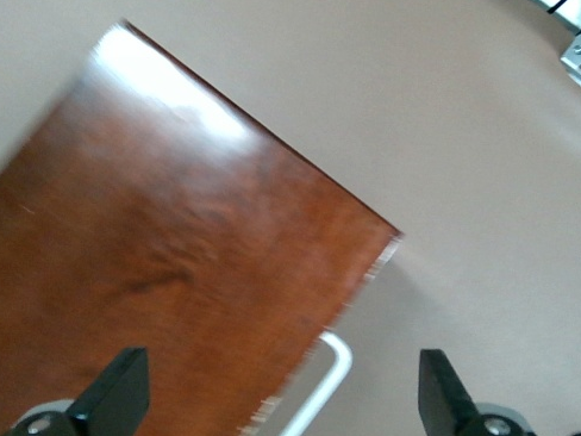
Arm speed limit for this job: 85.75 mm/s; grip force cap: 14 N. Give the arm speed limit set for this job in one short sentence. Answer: The arm speed limit is 85.75 mm/s.
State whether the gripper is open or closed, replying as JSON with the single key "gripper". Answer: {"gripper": "open"}
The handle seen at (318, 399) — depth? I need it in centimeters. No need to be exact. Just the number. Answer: 52
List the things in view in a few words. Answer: Glossy brown wooden panel, white handle, two black gripper fingers, metal part in the corner
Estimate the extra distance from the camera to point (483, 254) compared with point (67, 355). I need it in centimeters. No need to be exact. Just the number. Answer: 19
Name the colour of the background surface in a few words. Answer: Pale beige-grey
